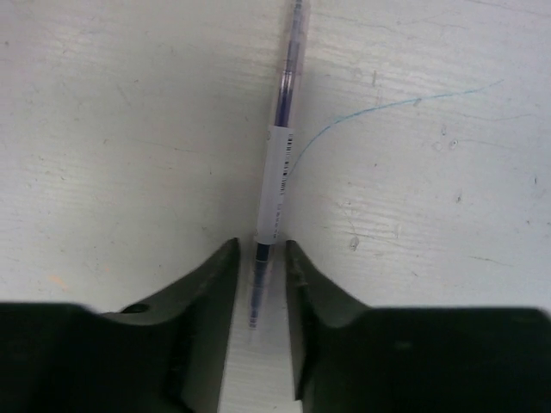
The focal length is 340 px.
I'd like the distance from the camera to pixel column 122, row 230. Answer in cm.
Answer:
15.1 cm
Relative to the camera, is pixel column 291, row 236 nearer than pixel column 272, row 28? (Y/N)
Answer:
N
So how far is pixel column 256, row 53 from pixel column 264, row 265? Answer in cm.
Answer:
8.6 cm
